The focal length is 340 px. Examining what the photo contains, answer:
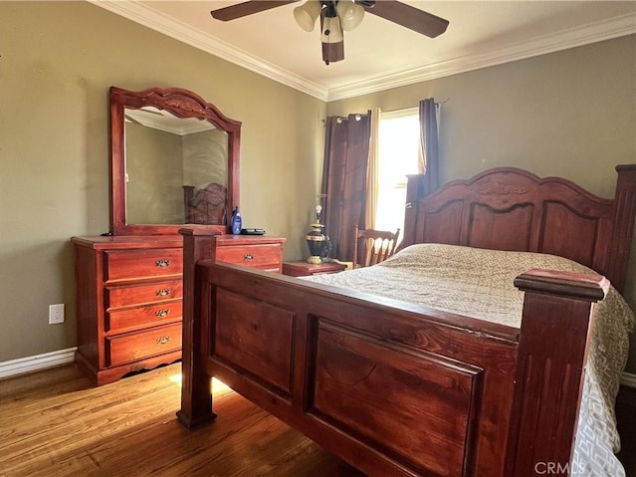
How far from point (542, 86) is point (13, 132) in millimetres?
3659

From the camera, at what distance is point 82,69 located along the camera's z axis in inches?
90.5

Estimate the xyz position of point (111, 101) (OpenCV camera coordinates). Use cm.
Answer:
(-145, -97, 242)

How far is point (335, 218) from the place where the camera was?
3934 millimetres

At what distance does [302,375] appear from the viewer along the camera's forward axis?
127 cm

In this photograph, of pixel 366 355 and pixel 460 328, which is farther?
pixel 366 355

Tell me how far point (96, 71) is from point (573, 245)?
3.49 m

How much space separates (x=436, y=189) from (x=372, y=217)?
0.72m

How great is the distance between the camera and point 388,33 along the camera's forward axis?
2661mm

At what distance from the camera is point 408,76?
11.0 feet

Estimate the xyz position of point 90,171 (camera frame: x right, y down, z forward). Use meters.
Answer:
(-1.58, -0.46, 2.37)

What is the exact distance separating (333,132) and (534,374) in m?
3.45

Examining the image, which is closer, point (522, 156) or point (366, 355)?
point (366, 355)

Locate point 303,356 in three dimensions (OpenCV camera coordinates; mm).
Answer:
(-55, 432, 1264)

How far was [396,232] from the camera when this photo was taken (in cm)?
332

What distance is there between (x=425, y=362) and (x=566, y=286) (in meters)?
0.42

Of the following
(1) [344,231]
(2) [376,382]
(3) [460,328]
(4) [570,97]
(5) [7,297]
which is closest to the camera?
(3) [460,328]

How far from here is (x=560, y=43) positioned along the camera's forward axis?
2556mm

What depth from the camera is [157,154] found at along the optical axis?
8.93ft

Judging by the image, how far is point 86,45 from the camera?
2.30 m

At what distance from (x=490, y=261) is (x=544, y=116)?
1.27 m

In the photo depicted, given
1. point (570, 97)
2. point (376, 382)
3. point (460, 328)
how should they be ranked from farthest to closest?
1. point (570, 97)
2. point (376, 382)
3. point (460, 328)

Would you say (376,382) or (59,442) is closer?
(376,382)
